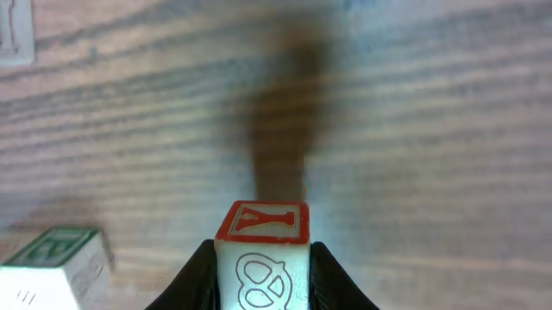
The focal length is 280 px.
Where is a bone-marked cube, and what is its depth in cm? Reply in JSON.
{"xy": [263, 235], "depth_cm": 8.5}
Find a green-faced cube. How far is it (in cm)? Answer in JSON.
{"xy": [54, 275], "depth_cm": 12.4}
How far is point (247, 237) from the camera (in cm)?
8.4
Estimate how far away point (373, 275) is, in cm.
14.4
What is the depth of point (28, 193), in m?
0.142
